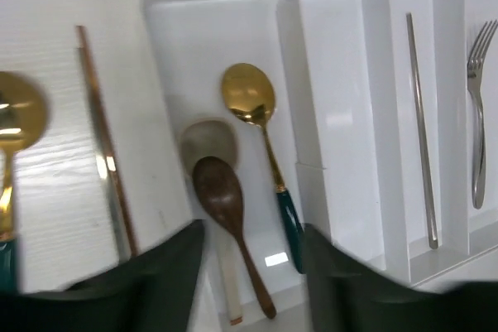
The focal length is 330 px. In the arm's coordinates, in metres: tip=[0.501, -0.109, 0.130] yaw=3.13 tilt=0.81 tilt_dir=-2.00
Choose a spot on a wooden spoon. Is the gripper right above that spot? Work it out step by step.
Wooden spoon: at (216, 181)
Where the gripper would land: (211, 200)
Offset right in the image ≈ 0.003 m
Offset up in the image ≈ 0.013 m
Image right, in the arm's axes = (cos(yaw), sin(yaw)) = (cos(3.13), sin(3.13)) = (-1.000, 0.012)
Image up, in the arm's axes = (-sin(yaw), cos(yaw)) = (-0.012, -1.000)
Move = offset right * image right + offset up * image up = 0.003 * (-1.000, 0.012) + 0.013 * (-0.012, -1.000) = (-0.003, -0.013) m
Target = tip + move = (0.501, -0.109) + (-0.003, -0.013) = (0.498, -0.122) m
Distance to move = sqrt((-0.003)^2 + (-0.013)^2) = 0.013 m
Lined up (within 0.02 m)? 0.013 < 0.02, so yes
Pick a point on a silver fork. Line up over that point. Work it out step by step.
Silver fork: at (476, 56)
Where the gripper would land: (211, 200)
Offset right in the image ≈ 0.275 m
Offset up in the image ≈ 0.125 m
Image right, in the arm's axes = (cos(yaw), sin(yaw)) = (cos(3.13), sin(3.13)) = (-1.000, 0.012)
Image up, in the arm's axes = (-sin(yaw), cos(yaw)) = (-0.012, -1.000)
Move = offset right * image right + offset up * image up = 0.275 * (-1.000, 0.012) + 0.125 * (-0.012, -1.000) = (-0.277, -0.122) m
Target = tip + move = (0.501, -0.109) + (-0.277, -0.122) = (0.224, -0.231) m
Distance to move = sqrt((-0.277)^2 + (-0.122)^2) = 0.303 m
Lined up before the move (within 0.02 m)? 0.303 >= 0.02, so no
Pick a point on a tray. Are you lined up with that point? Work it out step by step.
Tray: at (332, 49)
Where the gripper would land: (211, 200)
Offset right in the image ≈ 0.108 m
Offset up in the image ≈ 0.115 m
Image right, in the arm's axes = (cos(yaw), sin(yaw)) = (cos(3.13), sin(3.13)) = (-1.000, 0.012)
Image up, in the arm's axes = (-sin(yaw), cos(yaw)) = (-0.012, -1.000)
Move = offset right * image right + offset up * image up = 0.108 * (-1.000, 0.012) + 0.115 * (-0.012, -1.000) = (-0.109, -0.114) m
Target = tip + move = (0.501, -0.109) + (-0.109, -0.114) = (0.392, -0.223) m
Distance to move = sqrt((-0.109)^2 + (-0.114)^2) = 0.158 m
Lined up (within 0.02 m)? 0.158 >= 0.02, so no
